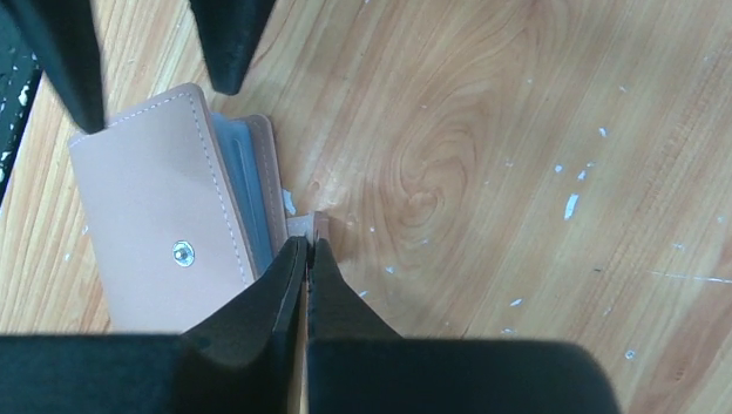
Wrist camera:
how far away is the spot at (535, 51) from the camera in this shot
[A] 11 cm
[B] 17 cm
[B] 17 cm
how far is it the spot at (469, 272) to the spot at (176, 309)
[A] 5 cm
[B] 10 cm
[B] 10 cm
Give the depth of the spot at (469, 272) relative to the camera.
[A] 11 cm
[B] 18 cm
[B] 18 cm
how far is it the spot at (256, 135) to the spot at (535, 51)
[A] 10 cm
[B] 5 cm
[A] 10 cm
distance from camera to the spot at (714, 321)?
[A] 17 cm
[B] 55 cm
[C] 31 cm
[A] 17 cm
